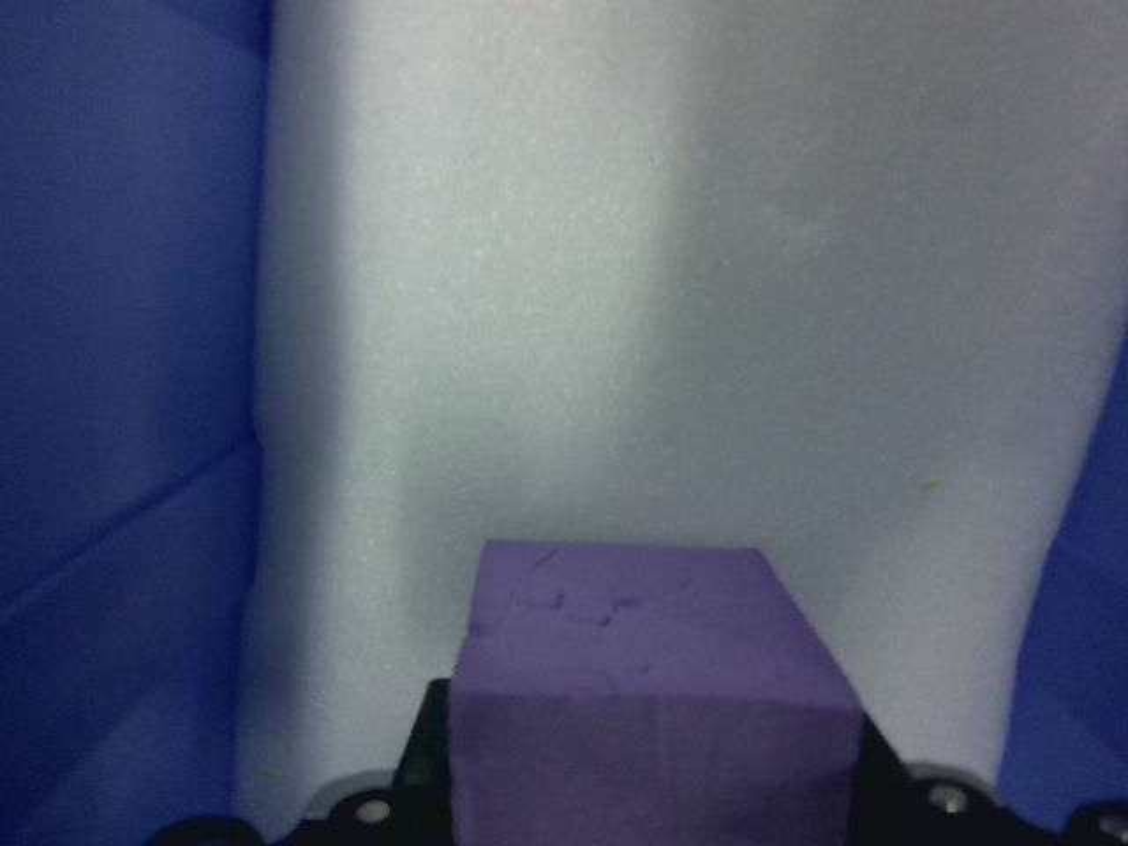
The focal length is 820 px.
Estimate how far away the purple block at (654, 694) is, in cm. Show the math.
Real size: about 5.8 cm
Endpoints: (450, 694), (853, 694)
Apparent size = 853 - 450 = 403 px
Depth = focal length * real size / apparent size = 820 * 5.8 / 403 = 11.8 cm
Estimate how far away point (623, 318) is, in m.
0.165
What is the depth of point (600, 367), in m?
0.167
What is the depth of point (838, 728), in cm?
11.7
